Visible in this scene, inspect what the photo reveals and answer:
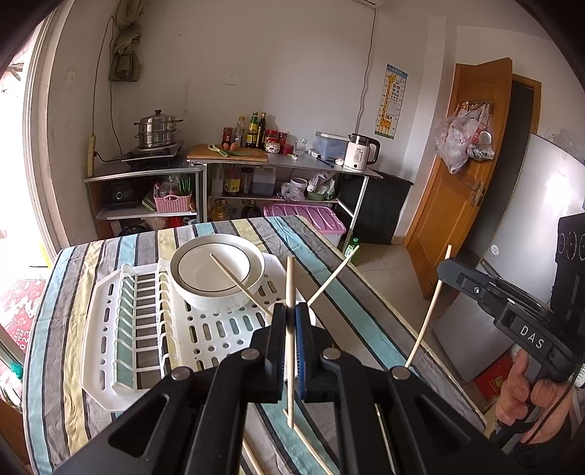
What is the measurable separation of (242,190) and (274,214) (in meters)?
0.298

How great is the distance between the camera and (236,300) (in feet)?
1.010

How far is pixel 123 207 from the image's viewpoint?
42.65 inches

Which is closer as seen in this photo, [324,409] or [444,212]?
[324,409]

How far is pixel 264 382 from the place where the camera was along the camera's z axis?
7.0 centimetres

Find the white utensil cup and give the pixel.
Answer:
[311, 317]

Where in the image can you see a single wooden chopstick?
[290,340]

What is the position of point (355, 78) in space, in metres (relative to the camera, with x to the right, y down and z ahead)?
(0.518, -1.343, 1.302)

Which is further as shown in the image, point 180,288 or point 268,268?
point 268,268

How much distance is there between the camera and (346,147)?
1.413 metres

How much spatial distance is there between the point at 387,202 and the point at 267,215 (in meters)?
1.091

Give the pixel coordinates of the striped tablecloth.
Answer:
(51, 329)

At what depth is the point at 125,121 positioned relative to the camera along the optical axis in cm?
104.7

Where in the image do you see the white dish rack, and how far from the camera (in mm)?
(110, 329), 265 mm

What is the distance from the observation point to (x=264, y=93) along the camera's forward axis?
4.155ft

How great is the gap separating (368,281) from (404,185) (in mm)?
1674

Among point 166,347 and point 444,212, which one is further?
point 444,212

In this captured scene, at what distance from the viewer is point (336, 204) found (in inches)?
70.79

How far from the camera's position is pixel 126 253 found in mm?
423

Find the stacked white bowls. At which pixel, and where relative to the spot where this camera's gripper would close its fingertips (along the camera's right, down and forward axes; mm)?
(216, 278), offset (-120, 10, 227)

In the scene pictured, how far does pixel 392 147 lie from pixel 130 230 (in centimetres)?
222.3

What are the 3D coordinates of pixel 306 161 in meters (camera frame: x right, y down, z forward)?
(0.112, -0.562, 1.326)
